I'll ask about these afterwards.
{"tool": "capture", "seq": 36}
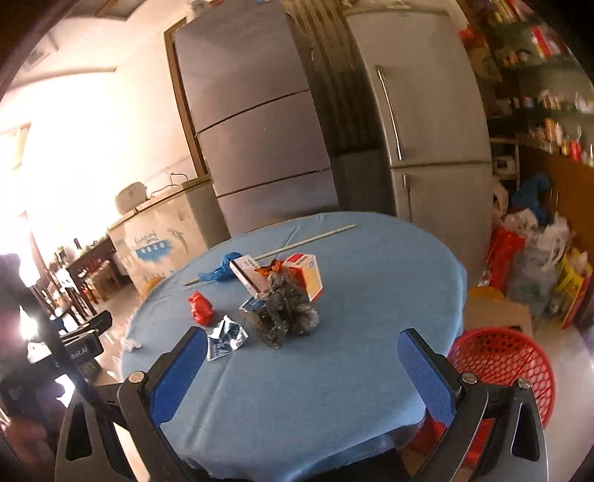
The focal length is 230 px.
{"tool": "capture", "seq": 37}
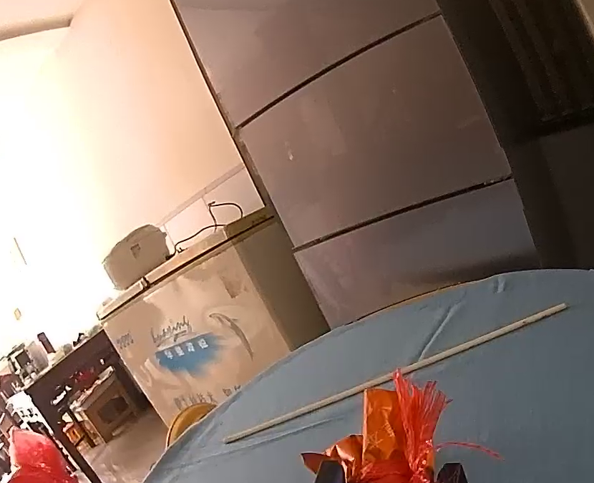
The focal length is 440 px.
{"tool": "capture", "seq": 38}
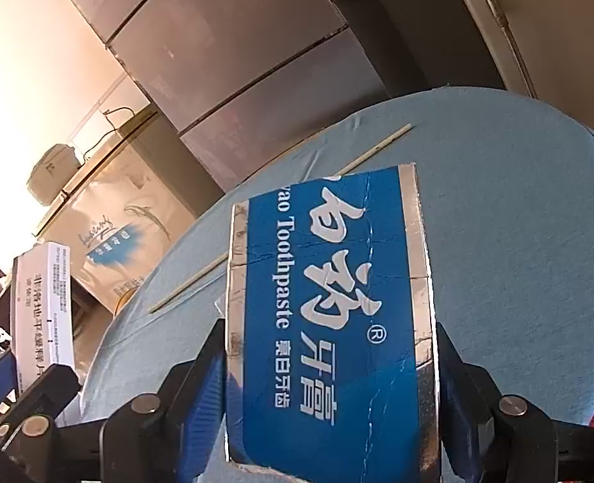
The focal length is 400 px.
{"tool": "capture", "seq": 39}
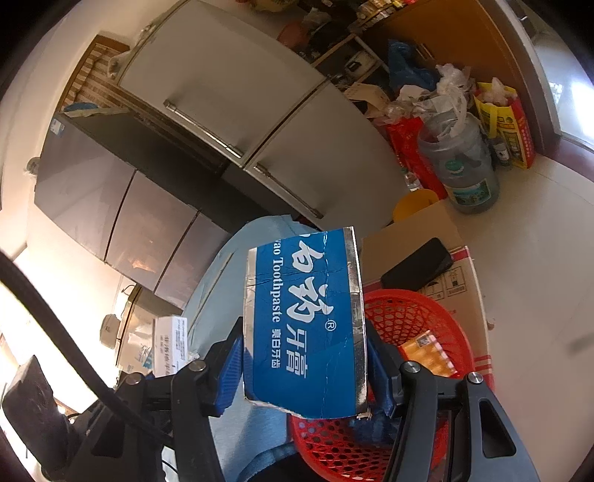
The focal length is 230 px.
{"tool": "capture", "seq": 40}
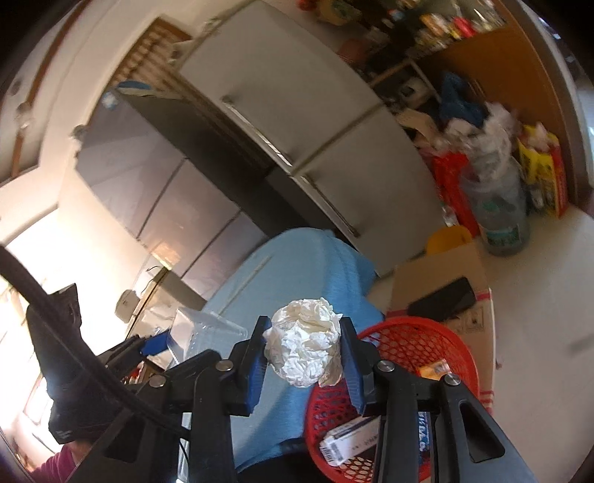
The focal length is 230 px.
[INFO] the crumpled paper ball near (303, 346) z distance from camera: 3.9 in
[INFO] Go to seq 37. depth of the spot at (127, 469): 97.0 in
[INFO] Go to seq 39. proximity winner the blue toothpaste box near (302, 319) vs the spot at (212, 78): the blue toothpaste box near (302, 319)
